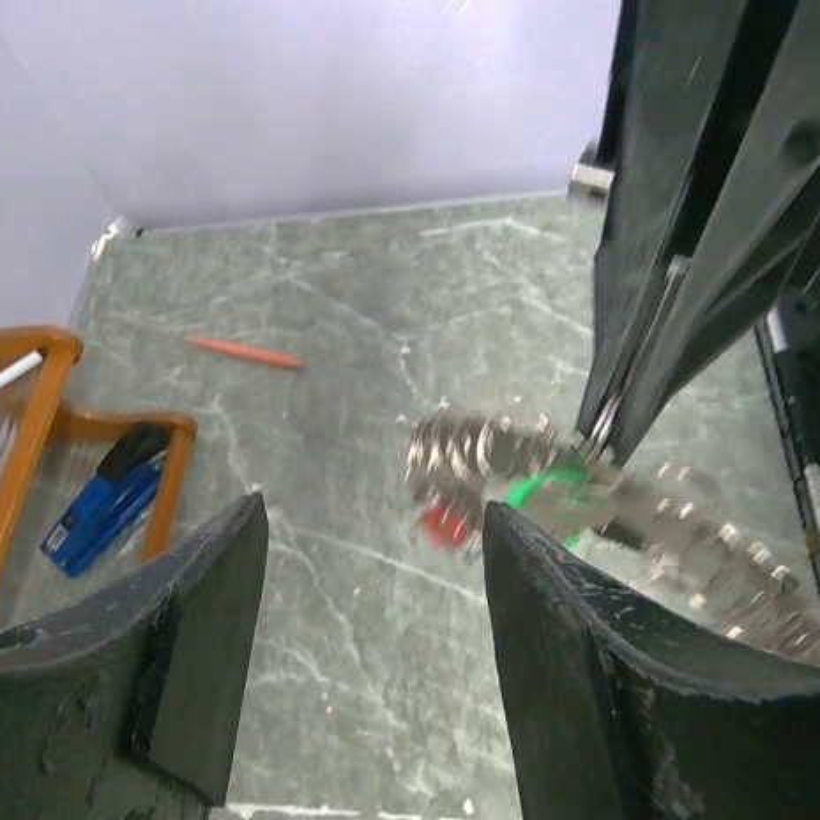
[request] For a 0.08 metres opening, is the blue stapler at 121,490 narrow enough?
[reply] yes
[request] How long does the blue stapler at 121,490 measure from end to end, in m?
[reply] About 0.148 metres.
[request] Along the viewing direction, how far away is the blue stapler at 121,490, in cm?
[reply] 62.2 centimetres from the camera.
